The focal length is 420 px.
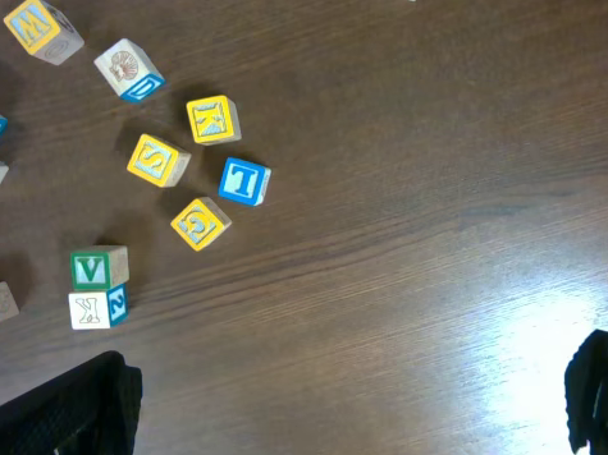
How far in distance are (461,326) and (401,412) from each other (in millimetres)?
95

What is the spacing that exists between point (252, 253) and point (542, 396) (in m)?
0.288

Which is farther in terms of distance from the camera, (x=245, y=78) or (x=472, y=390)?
(x=472, y=390)

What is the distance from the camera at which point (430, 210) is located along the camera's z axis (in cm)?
34.2

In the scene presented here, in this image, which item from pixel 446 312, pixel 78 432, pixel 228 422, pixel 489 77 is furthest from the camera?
pixel 228 422

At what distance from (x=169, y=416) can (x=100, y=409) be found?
1.096 ft

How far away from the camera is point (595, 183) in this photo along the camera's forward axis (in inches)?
13.06

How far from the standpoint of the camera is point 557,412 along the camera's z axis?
35.8 cm

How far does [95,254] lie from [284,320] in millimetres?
159

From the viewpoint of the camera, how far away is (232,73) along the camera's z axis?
33.8cm

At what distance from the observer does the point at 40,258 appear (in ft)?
1.198

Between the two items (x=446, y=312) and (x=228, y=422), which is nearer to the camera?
(x=446, y=312)

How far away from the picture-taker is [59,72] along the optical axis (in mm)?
345

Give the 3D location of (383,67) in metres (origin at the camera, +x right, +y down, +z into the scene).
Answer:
(0.064, -0.130, 0.331)

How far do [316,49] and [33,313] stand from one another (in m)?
0.329

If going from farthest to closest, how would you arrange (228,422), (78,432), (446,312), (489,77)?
(228,422)
(446,312)
(489,77)
(78,432)

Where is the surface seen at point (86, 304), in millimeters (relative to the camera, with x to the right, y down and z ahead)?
(-170, 61, 336)

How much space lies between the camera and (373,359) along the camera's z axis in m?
0.361

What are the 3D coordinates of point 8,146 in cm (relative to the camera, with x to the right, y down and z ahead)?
(-24.2, -6.7, 35.5)

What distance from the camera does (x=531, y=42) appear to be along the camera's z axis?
0.322m

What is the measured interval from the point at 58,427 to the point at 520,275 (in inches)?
14.00

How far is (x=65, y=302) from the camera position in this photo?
36.9 centimetres

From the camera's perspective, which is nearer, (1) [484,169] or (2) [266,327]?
(1) [484,169]
